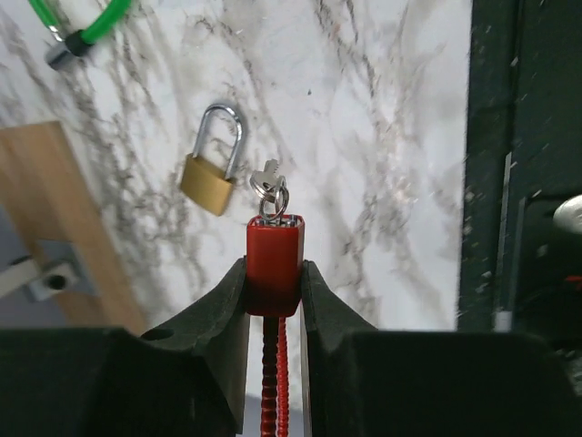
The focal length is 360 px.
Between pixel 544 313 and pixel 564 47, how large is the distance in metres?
0.18

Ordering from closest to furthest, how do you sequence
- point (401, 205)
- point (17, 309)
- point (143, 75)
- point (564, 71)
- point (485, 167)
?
point (564, 71) → point (485, 167) → point (401, 205) → point (143, 75) → point (17, 309)

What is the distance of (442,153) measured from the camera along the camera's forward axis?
0.893ft

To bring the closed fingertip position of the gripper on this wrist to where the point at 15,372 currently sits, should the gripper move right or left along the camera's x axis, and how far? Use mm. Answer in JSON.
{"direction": "left", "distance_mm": 18}

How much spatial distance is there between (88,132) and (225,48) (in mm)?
226

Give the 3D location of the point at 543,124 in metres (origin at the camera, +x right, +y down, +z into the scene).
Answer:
(0.169, -0.067, 0.238)

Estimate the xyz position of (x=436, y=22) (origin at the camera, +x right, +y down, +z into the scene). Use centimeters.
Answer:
(9.5, -13.4, 23.5)

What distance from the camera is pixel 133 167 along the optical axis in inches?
16.56

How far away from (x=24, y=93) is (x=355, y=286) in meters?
0.47

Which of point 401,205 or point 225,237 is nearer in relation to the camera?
point 401,205

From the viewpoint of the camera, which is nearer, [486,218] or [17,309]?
[486,218]

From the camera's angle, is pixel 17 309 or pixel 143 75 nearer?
pixel 143 75

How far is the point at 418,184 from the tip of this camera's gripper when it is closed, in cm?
18.5

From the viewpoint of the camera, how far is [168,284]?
0.50 metres

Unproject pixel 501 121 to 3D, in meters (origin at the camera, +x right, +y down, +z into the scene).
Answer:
(0.149, -0.072, 0.253)

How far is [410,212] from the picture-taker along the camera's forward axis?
1.001 ft

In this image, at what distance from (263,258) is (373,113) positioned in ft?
0.67

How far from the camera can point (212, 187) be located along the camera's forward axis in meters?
0.36

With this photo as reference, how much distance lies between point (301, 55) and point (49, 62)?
0.909 feet

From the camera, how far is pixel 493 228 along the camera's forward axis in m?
0.29

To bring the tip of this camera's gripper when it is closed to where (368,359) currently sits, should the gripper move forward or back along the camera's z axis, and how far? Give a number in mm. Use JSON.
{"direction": "back", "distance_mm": 114}

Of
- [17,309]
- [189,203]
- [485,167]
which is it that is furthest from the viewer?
[17,309]

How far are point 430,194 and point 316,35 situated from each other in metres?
0.15

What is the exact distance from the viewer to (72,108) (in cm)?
41.7

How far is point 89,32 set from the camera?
1.114 ft

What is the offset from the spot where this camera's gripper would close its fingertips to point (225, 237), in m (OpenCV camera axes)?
(-0.072, -0.002, 0.262)

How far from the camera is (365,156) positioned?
0.979 feet
